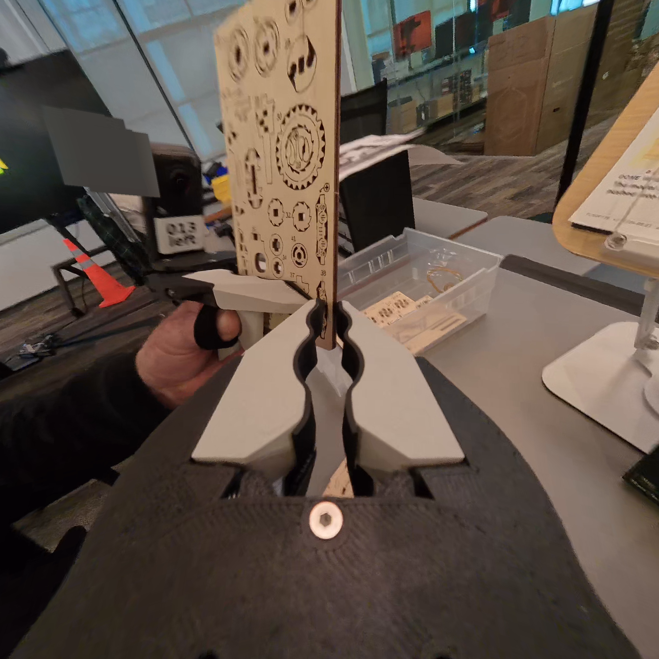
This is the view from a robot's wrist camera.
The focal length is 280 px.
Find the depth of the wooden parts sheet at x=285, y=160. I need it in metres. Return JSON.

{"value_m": 0.14}

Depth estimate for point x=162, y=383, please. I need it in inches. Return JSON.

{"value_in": 10}

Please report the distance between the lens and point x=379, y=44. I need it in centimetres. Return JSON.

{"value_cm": 408}

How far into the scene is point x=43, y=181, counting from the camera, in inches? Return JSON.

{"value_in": 100}

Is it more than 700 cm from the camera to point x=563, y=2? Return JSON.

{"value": false}

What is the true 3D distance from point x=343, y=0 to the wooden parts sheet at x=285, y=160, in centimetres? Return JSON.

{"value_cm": 558}

